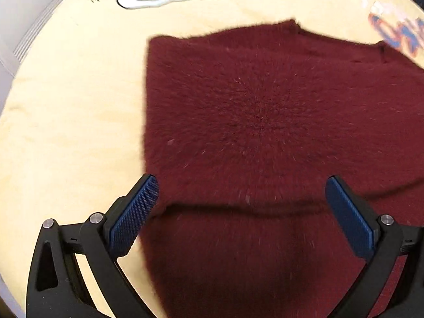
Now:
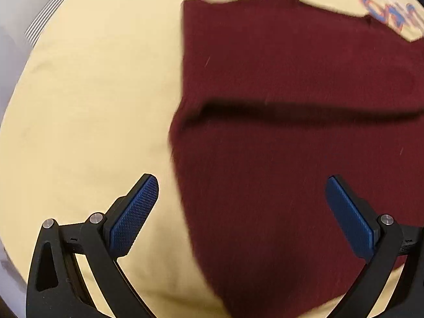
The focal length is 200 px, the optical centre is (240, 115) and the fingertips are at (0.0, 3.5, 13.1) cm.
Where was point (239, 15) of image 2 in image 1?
[222, 53]
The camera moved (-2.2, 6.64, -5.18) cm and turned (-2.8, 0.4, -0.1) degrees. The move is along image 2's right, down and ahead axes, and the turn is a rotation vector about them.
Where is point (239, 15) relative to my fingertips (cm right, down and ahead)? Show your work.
In image 1: (222, 53)
Lens distortion: too large to triangulate
Estimated depth ~ 26.0 cm
Right of the camera ~ -0.1 cm
Down from the camera ~ -14.2 cm
From the fingertips = (right, down, depth) - fingertips = (-0.1, -14.2, 26.0) - (0.0, 3.5, 13.1) = (-0.1, -17.7, 12.9) cm
Would the fingertips close on that exact spot? no
